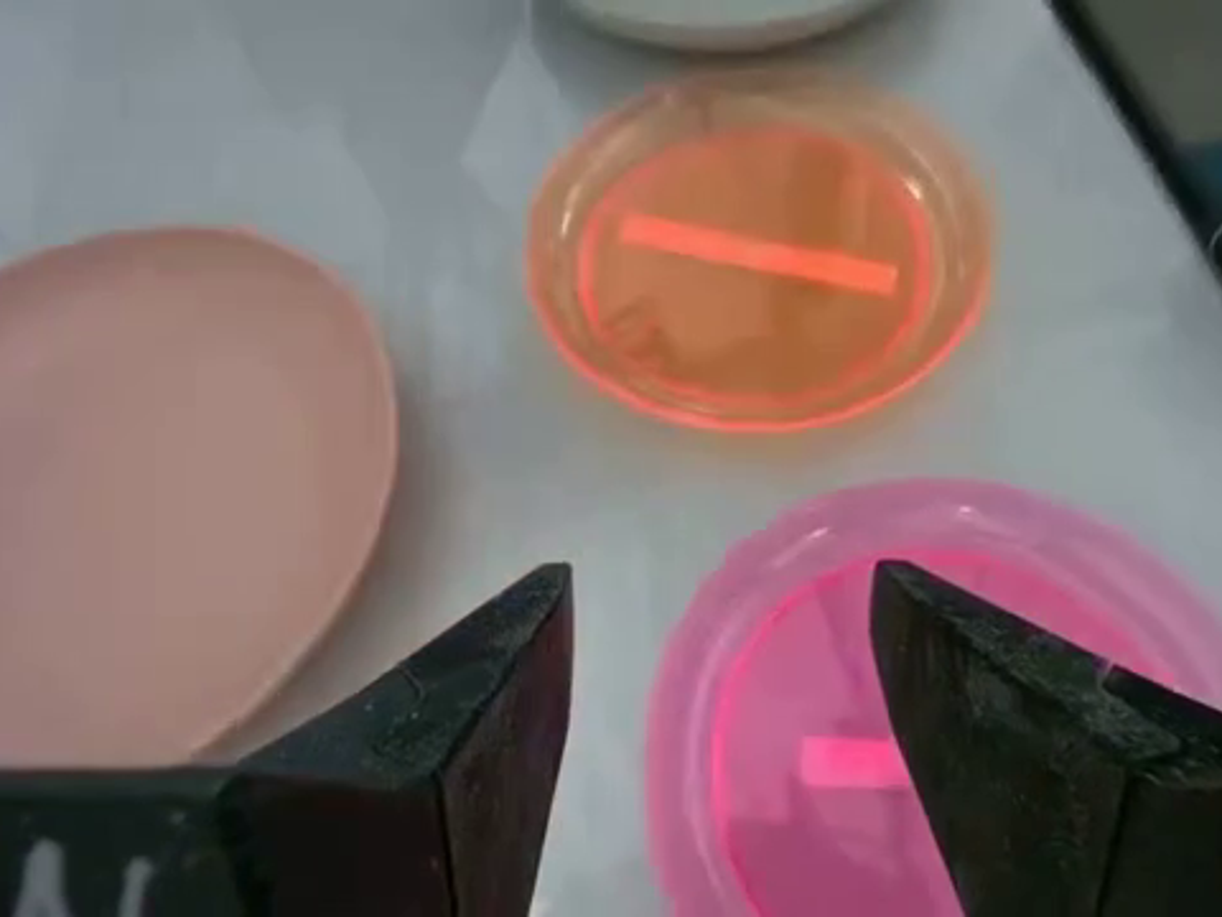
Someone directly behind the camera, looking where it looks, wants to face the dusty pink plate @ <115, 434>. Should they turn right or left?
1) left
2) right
1) left
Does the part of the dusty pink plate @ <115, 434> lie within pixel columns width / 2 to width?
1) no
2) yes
1) no
